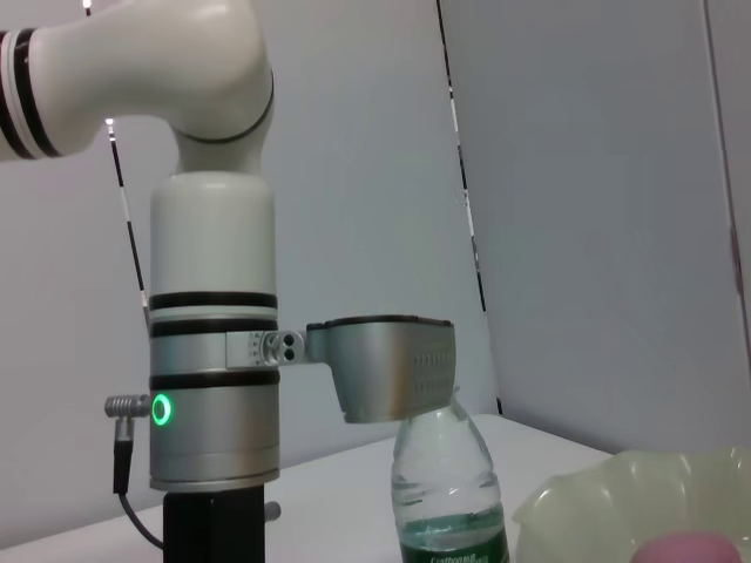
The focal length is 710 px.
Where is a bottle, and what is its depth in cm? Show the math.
Pixel: (444, 481)
Edge pixels: (392, 493), (495, 476)
Apparent span = √((495 − 392)² + (493 − 476)²) = 104 px
Real span ≈ 5.7 cm
Distance = focal length × real span / apparent span = 710 × 5.7 / 104 = 38.9 cm
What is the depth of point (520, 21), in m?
0.727
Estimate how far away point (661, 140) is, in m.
0.582
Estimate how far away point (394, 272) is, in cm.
86.9
